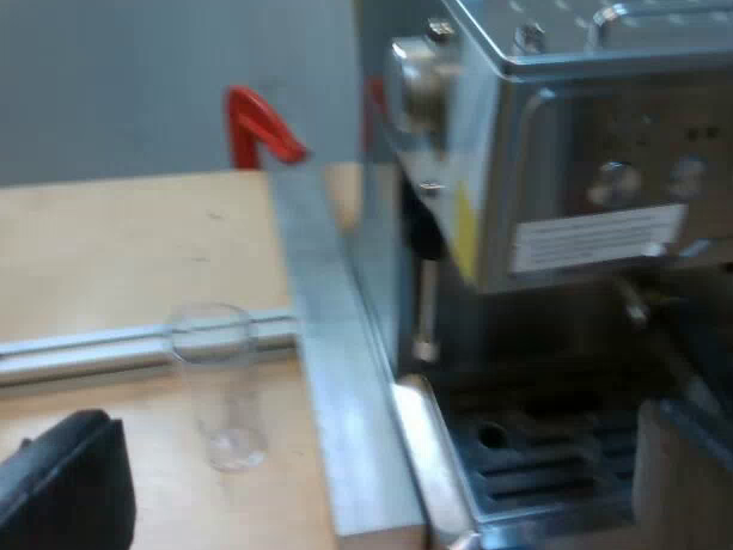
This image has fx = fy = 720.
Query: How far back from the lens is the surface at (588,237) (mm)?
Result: 287
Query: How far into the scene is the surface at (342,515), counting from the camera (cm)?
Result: 42
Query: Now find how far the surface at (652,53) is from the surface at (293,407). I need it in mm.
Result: 372
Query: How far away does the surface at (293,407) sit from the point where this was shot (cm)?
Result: 54
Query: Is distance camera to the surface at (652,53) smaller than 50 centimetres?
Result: Yes
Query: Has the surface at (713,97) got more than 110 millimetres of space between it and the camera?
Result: Yes
